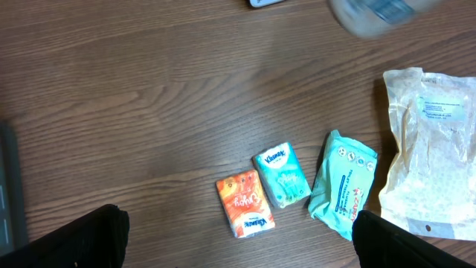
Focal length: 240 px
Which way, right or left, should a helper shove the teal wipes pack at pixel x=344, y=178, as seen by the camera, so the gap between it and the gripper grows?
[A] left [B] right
B

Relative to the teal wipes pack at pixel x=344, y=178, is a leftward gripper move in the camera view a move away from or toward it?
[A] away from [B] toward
A

